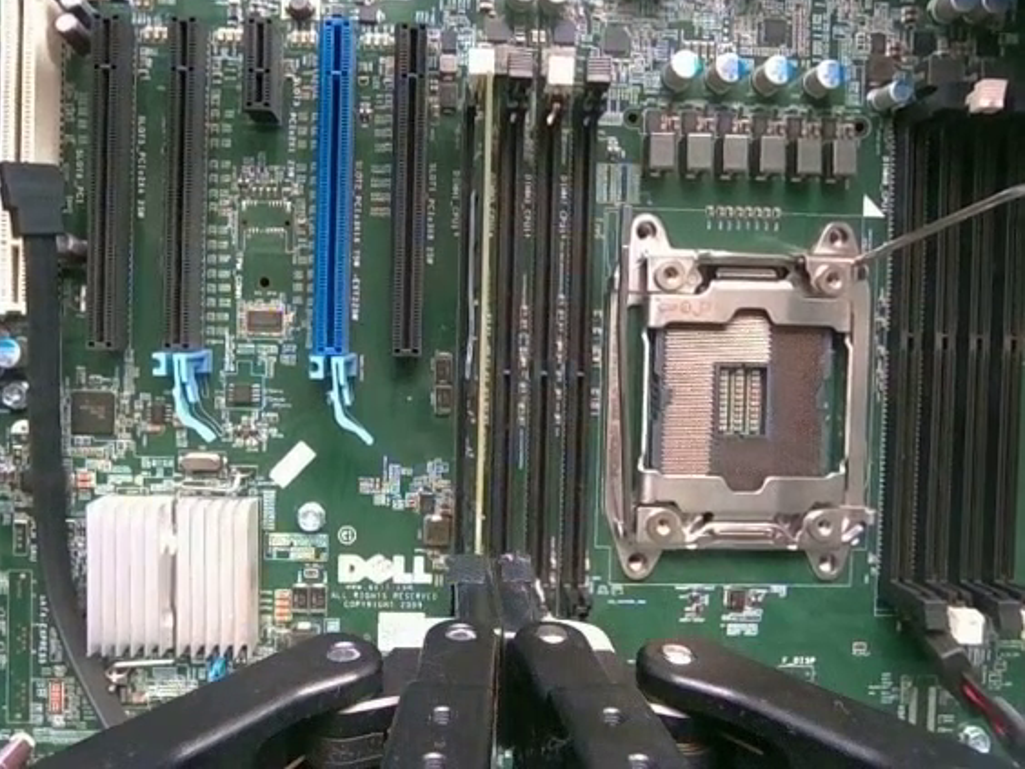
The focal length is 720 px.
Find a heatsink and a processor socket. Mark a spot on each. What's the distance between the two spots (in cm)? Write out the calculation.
Heatsink: at (171, 560), depth ≈ 19.3 cm
Processor socket: at (736, 428), depth ≈ 20.3 cm
Gap across the image ≈ 16.1 cm
Depth gap = 20.3 − 19.3 = 1.0 cm
Total distance = √(gap across the image² + depth gap²) = √(16.1² + 1.0²) = 16.1 cm
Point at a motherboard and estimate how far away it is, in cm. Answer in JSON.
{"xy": [595, 204], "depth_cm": 20.3}
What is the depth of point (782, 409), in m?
0.203
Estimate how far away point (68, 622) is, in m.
0.194
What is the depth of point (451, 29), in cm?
20.1
